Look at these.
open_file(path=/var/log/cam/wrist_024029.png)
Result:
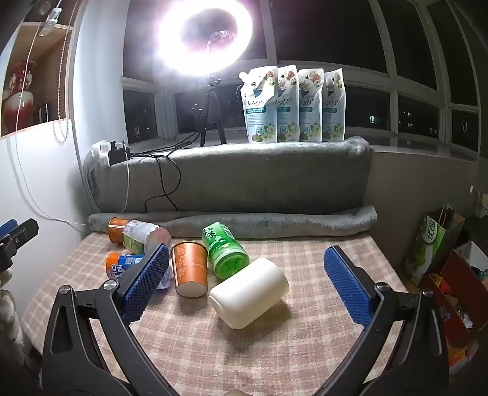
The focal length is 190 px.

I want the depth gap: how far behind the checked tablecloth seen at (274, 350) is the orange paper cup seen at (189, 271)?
8.9 cm
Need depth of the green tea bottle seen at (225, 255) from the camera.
28.8 cm
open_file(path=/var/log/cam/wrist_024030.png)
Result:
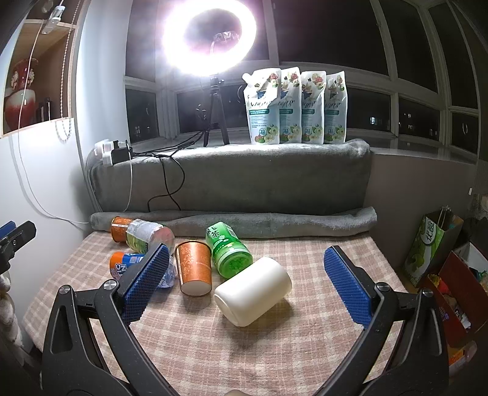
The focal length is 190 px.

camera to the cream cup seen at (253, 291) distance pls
21.7 cm
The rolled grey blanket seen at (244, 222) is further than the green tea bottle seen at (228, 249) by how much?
12.1 cm
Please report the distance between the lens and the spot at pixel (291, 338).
19.3 cm
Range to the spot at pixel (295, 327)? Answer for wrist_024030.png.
20.9 cm
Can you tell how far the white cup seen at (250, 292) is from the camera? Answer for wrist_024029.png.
21.2 cm
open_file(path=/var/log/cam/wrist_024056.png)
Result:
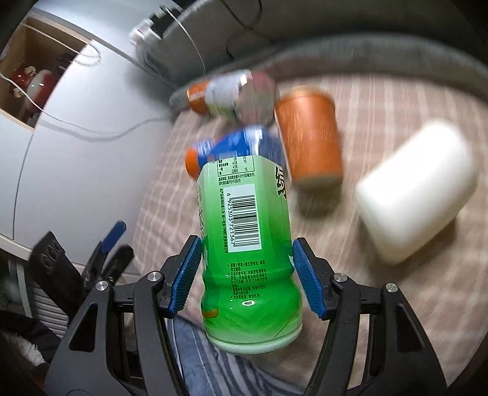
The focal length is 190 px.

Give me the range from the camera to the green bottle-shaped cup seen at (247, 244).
9.4 cm
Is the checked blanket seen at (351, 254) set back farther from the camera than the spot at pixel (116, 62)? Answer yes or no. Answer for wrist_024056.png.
no
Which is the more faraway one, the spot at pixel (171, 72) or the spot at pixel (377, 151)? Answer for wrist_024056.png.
the spot at pixel (171, 72)
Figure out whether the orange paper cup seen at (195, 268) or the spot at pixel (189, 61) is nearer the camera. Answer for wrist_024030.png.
the orange paper cup seen at (195, 268)
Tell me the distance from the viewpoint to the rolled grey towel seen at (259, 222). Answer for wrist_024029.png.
41.0 cm
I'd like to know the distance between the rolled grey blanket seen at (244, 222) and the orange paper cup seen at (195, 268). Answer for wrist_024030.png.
17.5 cm
